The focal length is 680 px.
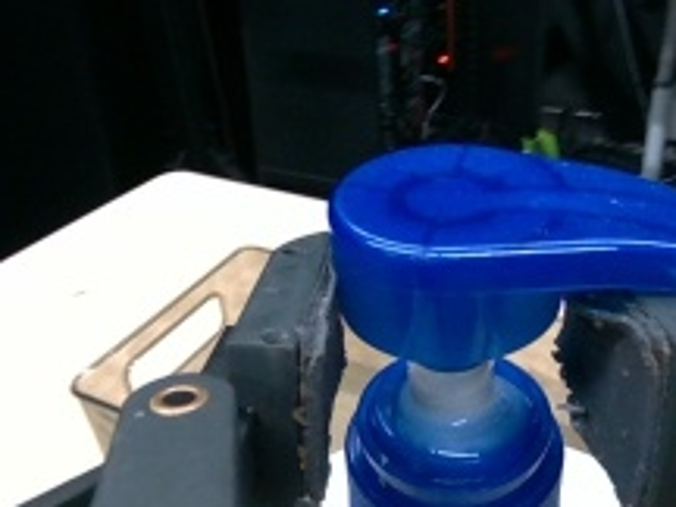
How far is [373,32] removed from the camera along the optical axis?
164.8 cm

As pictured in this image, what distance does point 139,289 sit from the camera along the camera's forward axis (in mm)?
584

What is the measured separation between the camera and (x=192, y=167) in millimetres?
1714

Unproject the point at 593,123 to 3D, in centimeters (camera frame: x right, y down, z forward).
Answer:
(79.9, -40.6, 206.1)

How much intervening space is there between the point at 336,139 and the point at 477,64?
580 millimetres

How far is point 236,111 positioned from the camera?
1.744 meters

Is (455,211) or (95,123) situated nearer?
(455,211)

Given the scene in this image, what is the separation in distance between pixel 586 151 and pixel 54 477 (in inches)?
79.85

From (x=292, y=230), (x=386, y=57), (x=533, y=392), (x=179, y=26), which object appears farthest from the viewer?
(x=386, y=57)

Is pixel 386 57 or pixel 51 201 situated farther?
pixel 386 57

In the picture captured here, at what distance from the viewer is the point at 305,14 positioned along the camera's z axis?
1.662 meters

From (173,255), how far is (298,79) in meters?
1.223

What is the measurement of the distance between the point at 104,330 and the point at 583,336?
0.504m

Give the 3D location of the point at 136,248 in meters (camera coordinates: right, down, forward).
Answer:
(-0.184, -0.004, 0.644)

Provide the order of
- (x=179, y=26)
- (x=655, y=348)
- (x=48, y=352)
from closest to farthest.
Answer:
(x=655, y=348)
(x=48, y=352)
(x=179, y=26)

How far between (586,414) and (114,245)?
0.620m

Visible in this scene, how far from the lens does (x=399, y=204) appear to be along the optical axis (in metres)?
0.077

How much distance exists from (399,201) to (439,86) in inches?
85.03

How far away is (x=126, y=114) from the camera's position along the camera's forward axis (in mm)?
1734

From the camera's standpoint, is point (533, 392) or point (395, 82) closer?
point (533, 392)

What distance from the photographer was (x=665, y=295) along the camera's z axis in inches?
2.90

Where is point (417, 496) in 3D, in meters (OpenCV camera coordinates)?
(0.012, 0.036, 0.102)

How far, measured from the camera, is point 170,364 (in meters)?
0.495
